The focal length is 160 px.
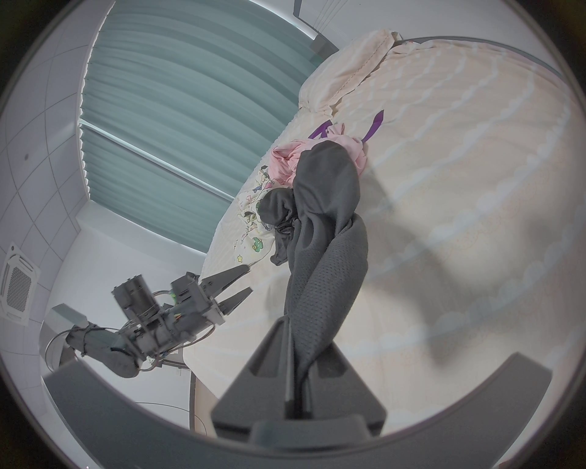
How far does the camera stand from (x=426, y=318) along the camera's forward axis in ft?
0.344

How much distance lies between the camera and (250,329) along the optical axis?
13.03 inches

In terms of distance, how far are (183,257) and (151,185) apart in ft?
4.613

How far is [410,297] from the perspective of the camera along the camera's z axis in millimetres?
125

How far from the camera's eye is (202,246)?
2.710 metres

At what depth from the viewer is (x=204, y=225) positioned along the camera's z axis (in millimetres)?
2292

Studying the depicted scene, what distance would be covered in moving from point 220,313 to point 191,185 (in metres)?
2.024

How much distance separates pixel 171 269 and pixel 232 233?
2436mm

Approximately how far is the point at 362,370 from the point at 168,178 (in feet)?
7.677

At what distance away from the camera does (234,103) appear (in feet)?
3.603

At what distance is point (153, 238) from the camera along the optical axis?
226.6cm

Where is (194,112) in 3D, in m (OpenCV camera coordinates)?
(-0.916, -1.136, 1.095)

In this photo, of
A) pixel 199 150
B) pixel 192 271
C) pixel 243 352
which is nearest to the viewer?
pixel 243 352

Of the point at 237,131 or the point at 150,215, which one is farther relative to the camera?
the point at 150,215

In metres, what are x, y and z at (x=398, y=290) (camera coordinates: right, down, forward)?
(0.107, 0.057, 0.138)

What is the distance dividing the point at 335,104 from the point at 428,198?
0.465 meters

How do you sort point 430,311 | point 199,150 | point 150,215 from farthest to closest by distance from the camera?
point 150,215, point 199,150, point 430,311

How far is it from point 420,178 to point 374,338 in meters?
0.191

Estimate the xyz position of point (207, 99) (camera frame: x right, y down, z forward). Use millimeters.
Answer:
(-748, -1201, 1024)

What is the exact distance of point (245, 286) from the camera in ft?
1.437

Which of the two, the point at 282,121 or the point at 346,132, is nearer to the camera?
the point at 346,132

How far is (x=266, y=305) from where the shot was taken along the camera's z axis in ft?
1.039

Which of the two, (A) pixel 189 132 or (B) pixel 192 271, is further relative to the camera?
(B) pixel 192 271
